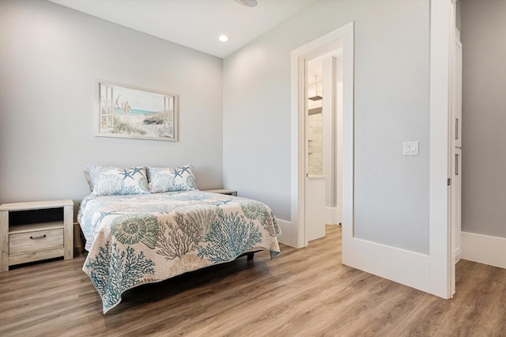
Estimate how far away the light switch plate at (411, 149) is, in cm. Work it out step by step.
Opposite edges: (402, 148), (419, 148)
Real size: about 13.3 cm
Size in the image = 419 - 402 = 17 px
Focal length: about 260 px
Depth = focal length * real size / size in the image = 260 * 13.3 / 17 = 203.4 cm
